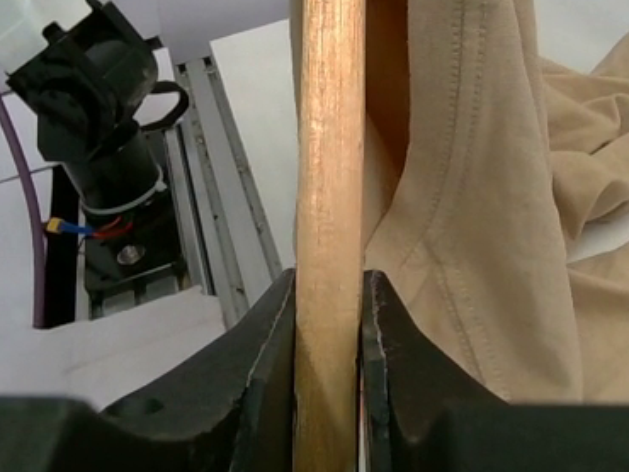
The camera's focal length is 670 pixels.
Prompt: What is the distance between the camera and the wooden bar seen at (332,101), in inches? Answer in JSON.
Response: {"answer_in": 4.5}

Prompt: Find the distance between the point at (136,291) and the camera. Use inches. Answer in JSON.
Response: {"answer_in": 18.4}

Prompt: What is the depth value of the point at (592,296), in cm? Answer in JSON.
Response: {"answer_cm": 34.4}

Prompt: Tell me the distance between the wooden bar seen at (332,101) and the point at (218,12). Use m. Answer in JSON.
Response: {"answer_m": 0.724}

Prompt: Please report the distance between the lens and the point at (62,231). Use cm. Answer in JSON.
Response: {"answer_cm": 49.3}

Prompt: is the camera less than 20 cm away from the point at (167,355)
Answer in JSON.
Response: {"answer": false}

